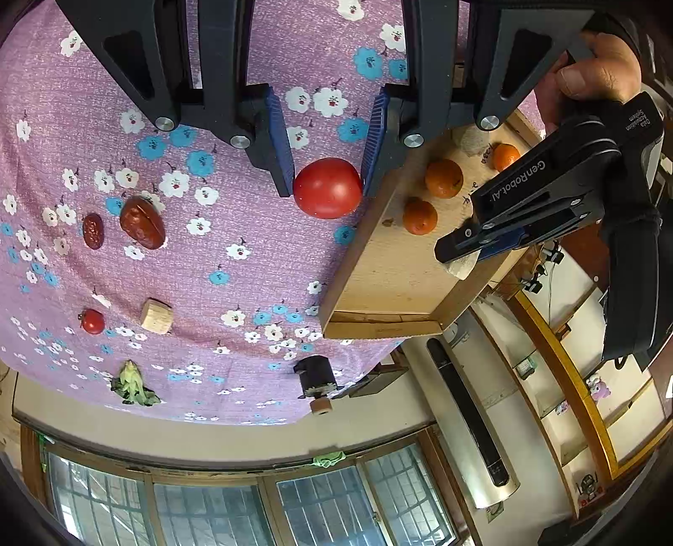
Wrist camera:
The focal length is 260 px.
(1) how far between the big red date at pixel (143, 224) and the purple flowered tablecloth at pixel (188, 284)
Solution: approximately 3.6 inches
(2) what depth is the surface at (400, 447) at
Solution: approximately 59.0 inches
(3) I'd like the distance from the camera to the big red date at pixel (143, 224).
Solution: approximately 6.1 inches
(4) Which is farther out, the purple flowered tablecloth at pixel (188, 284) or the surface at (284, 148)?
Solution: the purple flowered tablecloth at pixel (188, 284)
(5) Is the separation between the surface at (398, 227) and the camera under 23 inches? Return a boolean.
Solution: true
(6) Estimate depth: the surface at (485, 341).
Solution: approximately 67.2 inches
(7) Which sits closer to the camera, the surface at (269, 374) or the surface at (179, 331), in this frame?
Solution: the surface at (179, 331)
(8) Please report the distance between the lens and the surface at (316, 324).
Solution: approximately 13.1 inches
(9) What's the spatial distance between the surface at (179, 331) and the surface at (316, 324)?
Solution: approximately 6.9 inches
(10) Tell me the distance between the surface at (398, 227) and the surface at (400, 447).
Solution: approximately 77.6 inches
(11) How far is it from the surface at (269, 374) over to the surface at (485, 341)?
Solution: approximately 76.1 inches
